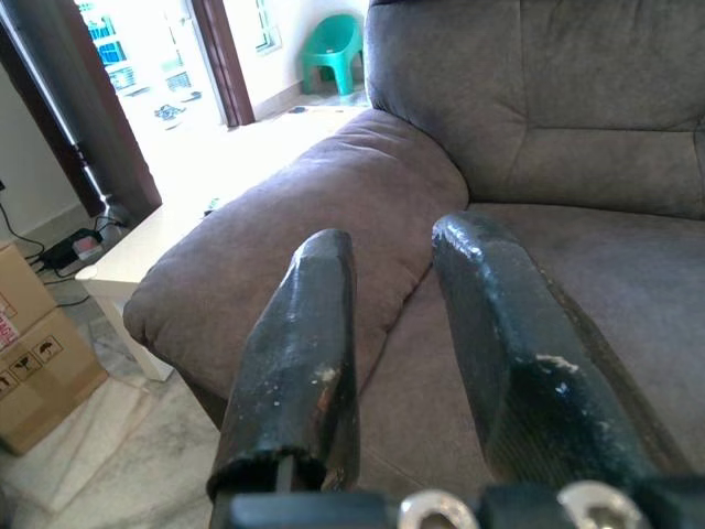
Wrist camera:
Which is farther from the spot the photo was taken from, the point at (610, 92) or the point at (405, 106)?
point at (405, 106)
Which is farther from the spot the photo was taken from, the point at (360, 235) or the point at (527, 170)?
point at (527, 170)
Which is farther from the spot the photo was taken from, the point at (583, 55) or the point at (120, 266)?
point at (120, 266)
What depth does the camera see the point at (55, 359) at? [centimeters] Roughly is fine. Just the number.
103
